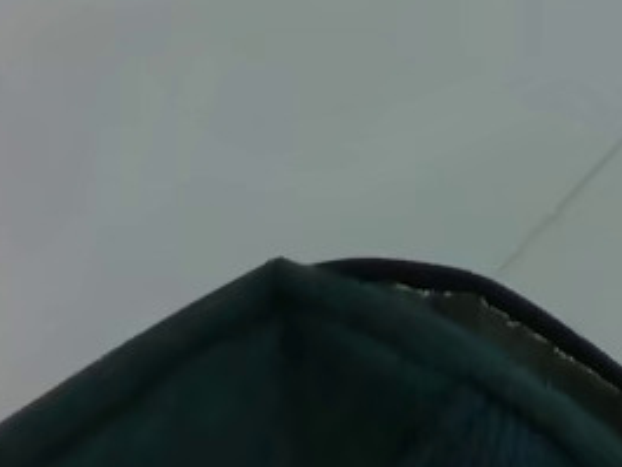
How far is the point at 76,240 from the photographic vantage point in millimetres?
506

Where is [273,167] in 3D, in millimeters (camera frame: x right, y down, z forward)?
(-14, -25, 541)

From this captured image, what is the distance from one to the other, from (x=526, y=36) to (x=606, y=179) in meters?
0.14

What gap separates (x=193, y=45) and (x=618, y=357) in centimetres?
44.5

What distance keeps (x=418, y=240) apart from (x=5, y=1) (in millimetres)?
261

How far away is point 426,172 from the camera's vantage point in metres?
0.60

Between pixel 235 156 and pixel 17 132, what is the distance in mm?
93

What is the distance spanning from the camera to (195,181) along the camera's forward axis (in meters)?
0.52

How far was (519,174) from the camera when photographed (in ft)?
2.12

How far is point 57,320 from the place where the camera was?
528 mm

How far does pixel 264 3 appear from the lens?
48.2cm

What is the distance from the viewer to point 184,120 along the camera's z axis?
1.632 ft

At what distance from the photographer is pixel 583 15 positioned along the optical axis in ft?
1.95

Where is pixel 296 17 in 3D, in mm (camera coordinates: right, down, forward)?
(-5, -75, 496)

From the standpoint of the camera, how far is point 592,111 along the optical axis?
2.128 feet

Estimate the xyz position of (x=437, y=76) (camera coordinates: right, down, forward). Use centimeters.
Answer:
(5.0, -6.3, 56.3)

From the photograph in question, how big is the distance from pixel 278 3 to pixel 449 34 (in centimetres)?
9.2
